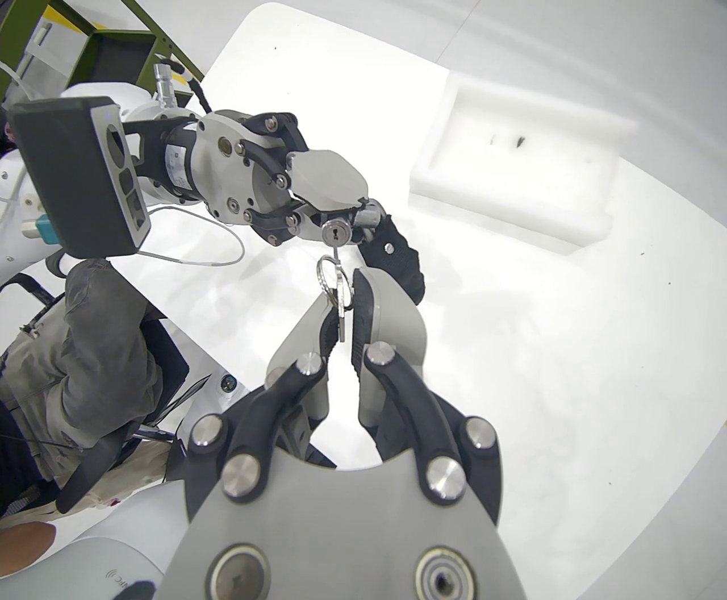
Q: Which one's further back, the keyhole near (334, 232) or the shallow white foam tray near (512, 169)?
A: the shallow white foam tray
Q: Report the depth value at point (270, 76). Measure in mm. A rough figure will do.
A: about 468 mm
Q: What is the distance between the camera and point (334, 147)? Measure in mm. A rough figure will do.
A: about 438 mm
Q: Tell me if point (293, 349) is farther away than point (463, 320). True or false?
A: false
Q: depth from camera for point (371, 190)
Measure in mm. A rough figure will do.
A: about 423 mm
